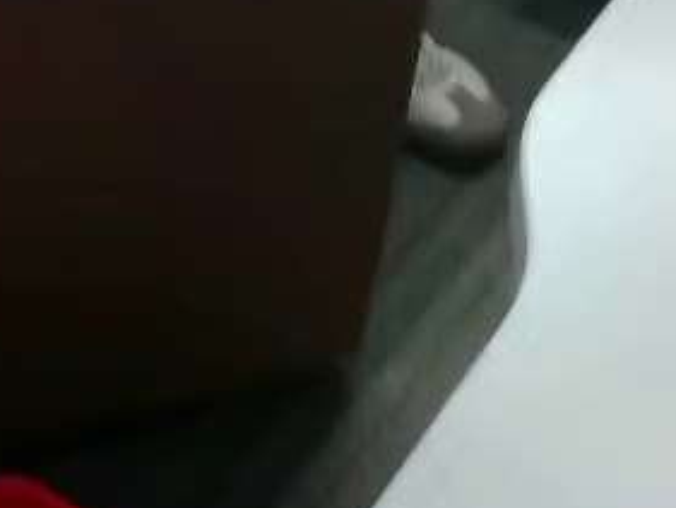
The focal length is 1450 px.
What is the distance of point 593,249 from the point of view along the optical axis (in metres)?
0.33

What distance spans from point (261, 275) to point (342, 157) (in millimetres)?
120

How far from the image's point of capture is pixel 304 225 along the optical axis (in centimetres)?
98.1

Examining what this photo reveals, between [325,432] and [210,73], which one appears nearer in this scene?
[210,73]

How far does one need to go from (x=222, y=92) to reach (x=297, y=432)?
0.37m

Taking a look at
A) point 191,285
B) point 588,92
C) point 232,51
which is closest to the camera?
point 588,92

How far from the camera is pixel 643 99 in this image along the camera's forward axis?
35.4 cm

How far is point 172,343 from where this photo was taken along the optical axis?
1033 millimetres

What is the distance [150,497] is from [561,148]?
80.1cm

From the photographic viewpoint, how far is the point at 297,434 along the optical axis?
1131 mm

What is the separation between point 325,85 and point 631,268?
567mm

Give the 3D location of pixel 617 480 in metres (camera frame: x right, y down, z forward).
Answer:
(0.055, 0.045, 0.291)

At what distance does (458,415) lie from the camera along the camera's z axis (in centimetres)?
29.8

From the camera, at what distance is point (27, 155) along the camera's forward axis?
32.57 inches

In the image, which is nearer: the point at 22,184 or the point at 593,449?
the point at 593,449

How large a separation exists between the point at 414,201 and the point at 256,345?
26.4cm

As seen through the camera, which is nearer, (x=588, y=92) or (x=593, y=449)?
(x=593, y=449)

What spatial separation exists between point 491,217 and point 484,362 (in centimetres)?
97.2

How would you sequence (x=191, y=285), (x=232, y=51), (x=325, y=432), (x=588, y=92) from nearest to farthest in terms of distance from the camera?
(x=588, y=92), (x=232, y=51), (x=191, y=285), (x=325, y=432)

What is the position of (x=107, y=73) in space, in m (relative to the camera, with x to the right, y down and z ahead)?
(-0.127, -0.099, 0.798)

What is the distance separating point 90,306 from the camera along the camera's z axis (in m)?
0.96

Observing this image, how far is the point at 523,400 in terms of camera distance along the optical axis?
11.84 inches

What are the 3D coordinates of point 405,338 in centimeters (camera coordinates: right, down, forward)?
(5.5, 6.9, 119.0)
